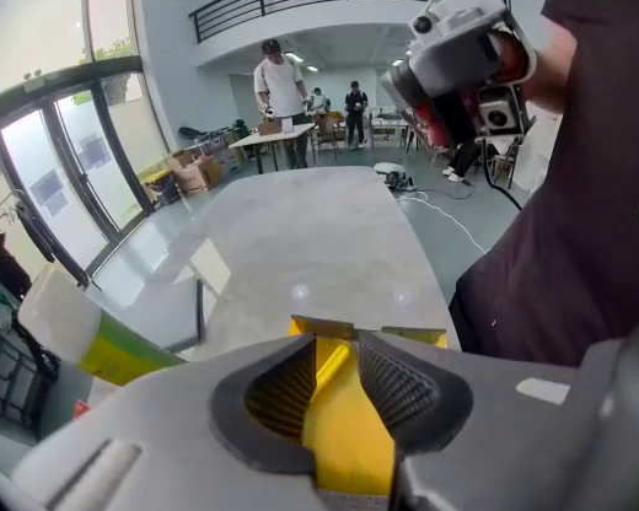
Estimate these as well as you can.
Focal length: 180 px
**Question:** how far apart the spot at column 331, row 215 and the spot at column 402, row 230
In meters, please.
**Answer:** ~0.187 m.

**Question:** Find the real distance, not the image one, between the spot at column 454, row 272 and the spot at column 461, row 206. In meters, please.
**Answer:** ~0.957 m.

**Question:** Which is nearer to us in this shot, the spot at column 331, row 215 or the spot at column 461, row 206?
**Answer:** The spot at column 331, row 215.

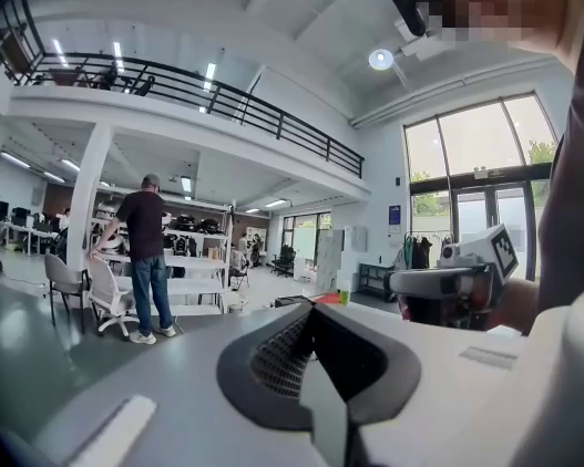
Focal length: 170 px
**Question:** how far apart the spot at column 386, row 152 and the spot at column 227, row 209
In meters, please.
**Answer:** ~4.035 m.

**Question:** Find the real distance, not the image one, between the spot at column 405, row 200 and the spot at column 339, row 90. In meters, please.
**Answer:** ~3.645 m.

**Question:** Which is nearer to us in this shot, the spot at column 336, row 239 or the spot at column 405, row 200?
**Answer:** The spot at column 405, row 200.

